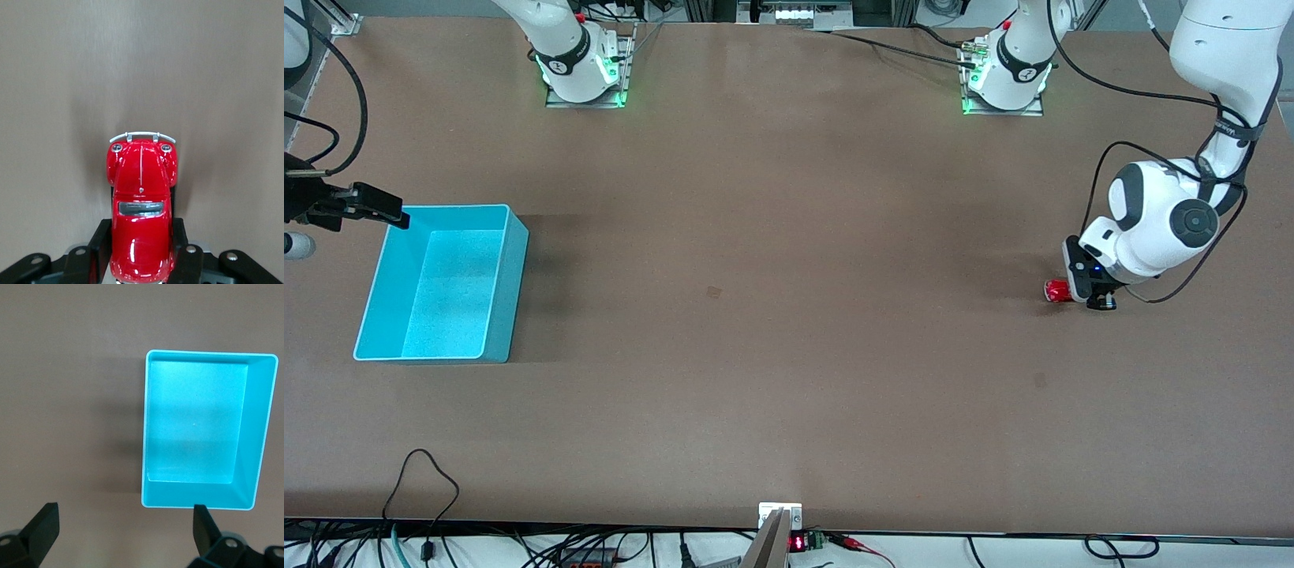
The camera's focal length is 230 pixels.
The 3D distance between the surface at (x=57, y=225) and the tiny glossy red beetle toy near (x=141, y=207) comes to 7.6 cm.
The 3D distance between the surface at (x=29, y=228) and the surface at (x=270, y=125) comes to 18.8 cm.
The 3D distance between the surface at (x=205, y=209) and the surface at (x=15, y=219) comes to 13.8 cm.
